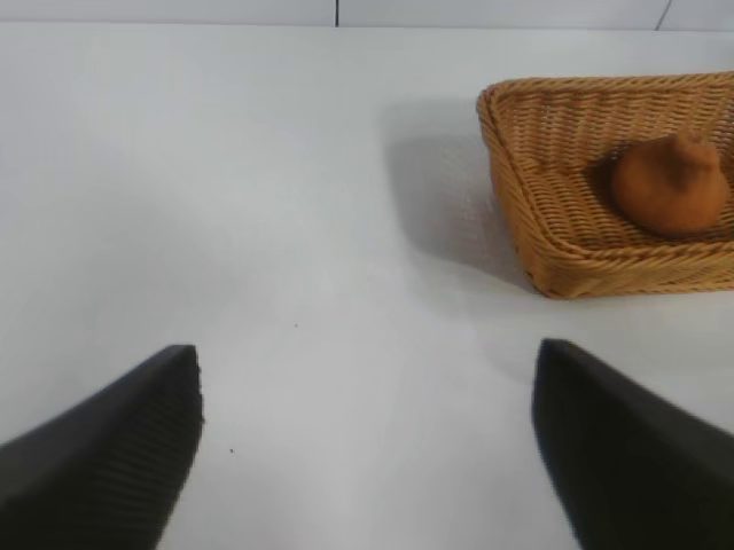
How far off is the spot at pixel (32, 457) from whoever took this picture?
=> 3.0 in.
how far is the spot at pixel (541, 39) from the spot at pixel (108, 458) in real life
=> 27.8 in.
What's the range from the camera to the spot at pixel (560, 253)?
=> 14.5 in.
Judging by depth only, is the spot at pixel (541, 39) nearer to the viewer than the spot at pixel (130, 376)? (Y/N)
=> N.
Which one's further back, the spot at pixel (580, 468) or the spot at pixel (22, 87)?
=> The spot at pixel (22, 87).
